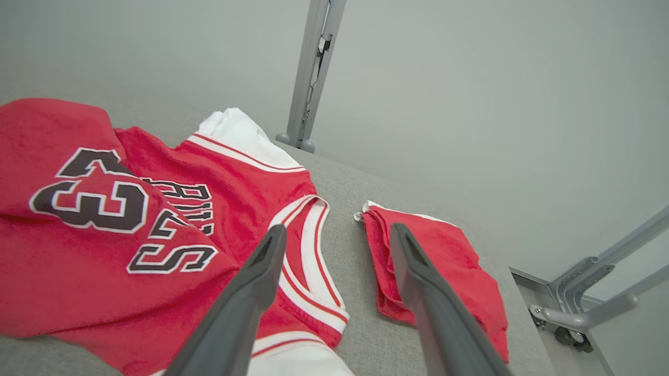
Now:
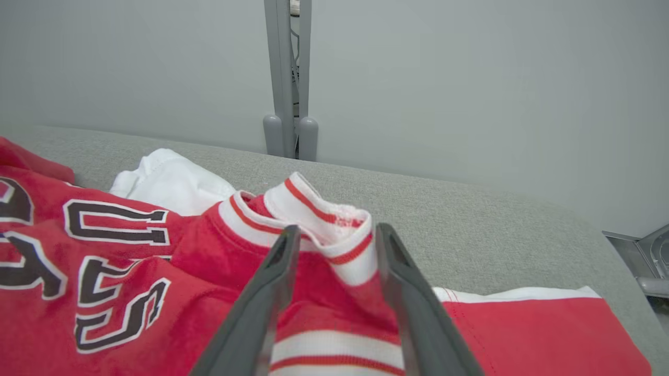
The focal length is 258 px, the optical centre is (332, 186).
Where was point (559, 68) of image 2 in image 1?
[483, 131]
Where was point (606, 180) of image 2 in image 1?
[529, 221]
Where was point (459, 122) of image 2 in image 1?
[420, 162]
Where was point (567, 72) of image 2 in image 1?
[489, 135]
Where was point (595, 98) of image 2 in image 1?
[509, 155]
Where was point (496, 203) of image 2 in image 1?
[431, 196]
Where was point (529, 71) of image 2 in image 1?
[464, 131]
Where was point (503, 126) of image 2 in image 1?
[450, 168]
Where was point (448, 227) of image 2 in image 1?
[398, 196]
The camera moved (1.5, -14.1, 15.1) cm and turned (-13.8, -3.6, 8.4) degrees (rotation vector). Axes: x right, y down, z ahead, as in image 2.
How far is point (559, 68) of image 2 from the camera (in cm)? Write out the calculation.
In image 1: (483, 131)
Lens distortion: too large to triangulate
Estimated depth ≈ 37.7 cm
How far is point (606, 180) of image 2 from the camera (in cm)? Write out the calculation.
In image 1: (529, 221)
Lens distortion: too large to triangulate
Estimated depth ≈ 52.2 cm
